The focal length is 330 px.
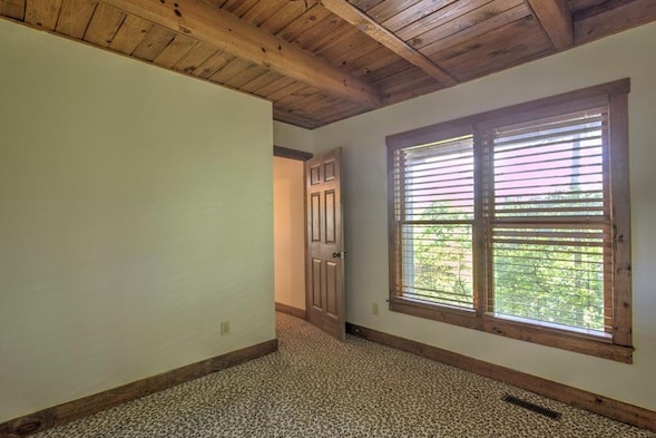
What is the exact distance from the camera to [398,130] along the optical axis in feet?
11.1

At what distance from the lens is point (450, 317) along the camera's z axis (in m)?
2.97

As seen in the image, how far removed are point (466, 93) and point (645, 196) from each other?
152cm

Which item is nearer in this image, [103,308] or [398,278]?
[103,308]

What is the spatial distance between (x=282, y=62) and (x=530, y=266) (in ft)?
8.08

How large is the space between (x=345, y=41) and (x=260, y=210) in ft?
5.59

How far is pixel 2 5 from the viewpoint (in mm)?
1990

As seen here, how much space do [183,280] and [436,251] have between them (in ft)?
7.44

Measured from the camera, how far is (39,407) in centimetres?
216

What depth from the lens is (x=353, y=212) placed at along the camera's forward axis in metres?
3.83

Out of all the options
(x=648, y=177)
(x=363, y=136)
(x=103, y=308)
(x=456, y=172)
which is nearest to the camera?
(x=648, y=177)

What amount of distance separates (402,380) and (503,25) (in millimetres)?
2718

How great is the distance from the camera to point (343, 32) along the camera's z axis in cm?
242

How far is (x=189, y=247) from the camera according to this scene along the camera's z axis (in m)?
2.84

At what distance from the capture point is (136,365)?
8.35ft

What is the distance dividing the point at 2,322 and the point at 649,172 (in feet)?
13.3

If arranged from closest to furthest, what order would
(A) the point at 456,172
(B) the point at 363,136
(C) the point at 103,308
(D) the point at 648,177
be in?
1. (D) the point at 648,177
2. (C) the point at 103,308
3. (A) the point at 456,172
4. (B) the point at 363,136

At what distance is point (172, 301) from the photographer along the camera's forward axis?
2.73 metres

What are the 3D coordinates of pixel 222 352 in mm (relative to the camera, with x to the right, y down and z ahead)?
(-941, 1196, 3012)

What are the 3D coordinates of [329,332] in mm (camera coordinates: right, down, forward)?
(20, 1314, 3847)

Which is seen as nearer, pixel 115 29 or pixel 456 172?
pixel 115 29

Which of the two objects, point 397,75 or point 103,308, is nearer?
point 103,308

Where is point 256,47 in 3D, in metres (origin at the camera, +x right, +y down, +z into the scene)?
(-0.51, -1.23, 2.39)
